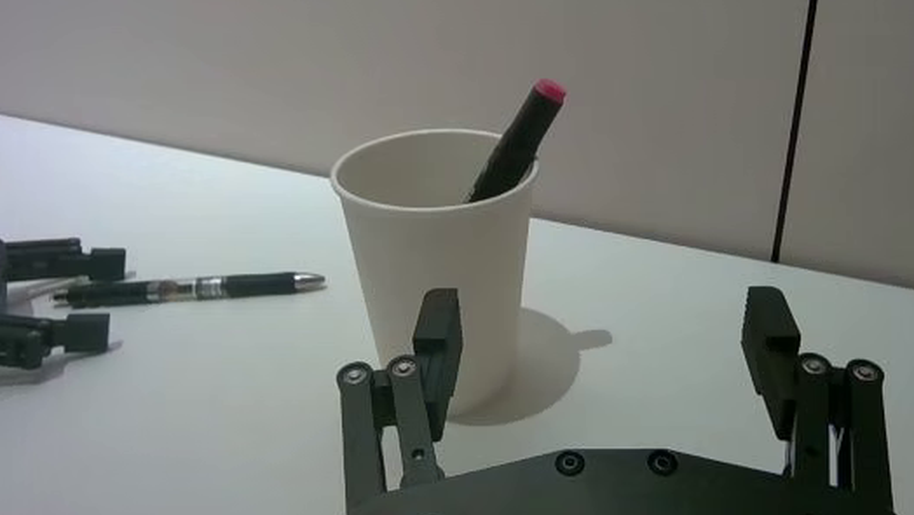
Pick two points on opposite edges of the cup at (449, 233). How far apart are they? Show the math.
True span: about 12.8 cm
Edge pixels: (422, 131), (493, 395)
Span in the image = sqrt((493 - 422)^2 + (395 - 131)^2) = 273 px
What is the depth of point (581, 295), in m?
0.405
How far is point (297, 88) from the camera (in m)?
0.535
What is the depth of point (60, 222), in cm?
47.3
